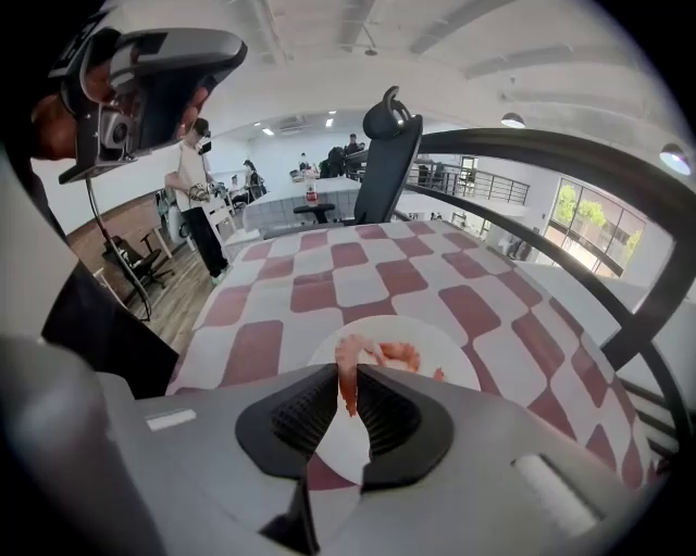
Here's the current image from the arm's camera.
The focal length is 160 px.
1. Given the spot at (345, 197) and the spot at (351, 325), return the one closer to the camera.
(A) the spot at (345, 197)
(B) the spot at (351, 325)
B
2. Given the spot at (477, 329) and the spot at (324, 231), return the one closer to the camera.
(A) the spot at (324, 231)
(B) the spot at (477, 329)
B
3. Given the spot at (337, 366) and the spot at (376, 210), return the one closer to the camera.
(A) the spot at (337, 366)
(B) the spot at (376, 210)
A
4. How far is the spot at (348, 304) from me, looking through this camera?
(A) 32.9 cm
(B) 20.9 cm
B
